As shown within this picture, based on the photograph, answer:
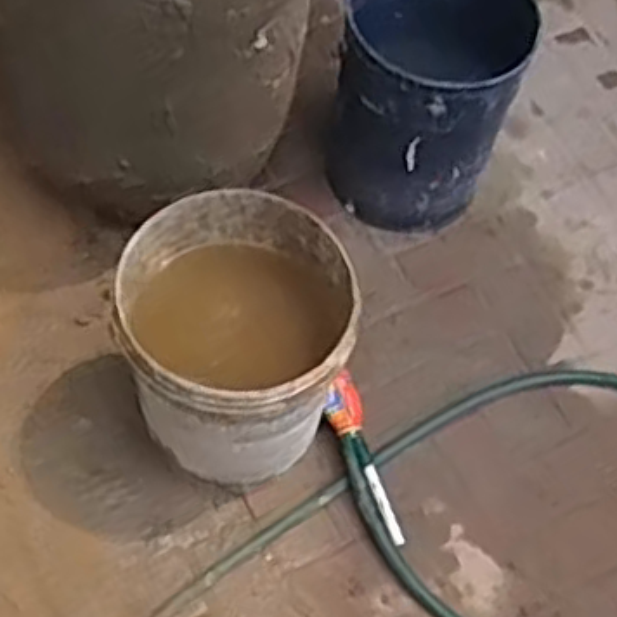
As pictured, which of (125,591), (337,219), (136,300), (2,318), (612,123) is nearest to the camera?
(136,300)

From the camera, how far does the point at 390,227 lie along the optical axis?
1903mm

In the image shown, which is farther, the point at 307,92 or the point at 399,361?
the point at 307,92

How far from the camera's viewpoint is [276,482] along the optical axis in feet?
5.298

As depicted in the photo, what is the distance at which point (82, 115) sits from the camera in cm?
153.9

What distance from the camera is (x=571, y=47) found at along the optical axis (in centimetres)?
227.0

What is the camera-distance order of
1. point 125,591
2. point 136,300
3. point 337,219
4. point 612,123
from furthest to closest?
point 612,123
point 337,219
point 125,591
point 136,300

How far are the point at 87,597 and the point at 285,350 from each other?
48.5 cm

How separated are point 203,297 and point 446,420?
0.517 meters

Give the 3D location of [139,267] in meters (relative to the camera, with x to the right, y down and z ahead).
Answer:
(-0.233, -0.055, 1.418)

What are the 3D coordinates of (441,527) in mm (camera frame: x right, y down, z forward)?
(210, 347, 1607)

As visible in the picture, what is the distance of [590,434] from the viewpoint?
1736 mm

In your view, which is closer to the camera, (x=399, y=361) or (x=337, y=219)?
(x=399, y=361)

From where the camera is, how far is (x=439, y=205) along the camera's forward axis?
6.170 feet

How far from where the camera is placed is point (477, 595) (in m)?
1.560

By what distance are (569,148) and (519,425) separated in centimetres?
66.6

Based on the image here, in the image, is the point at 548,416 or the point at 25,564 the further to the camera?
the point at 548,416

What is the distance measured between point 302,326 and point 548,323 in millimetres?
584

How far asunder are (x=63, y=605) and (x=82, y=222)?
0.658 m

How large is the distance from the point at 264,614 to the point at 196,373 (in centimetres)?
39.4

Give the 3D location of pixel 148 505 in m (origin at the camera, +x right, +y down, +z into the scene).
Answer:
(-0.251, 0.308, 1.579)

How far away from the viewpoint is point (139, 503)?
5.177 ft

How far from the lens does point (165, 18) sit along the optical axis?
54.22 inches
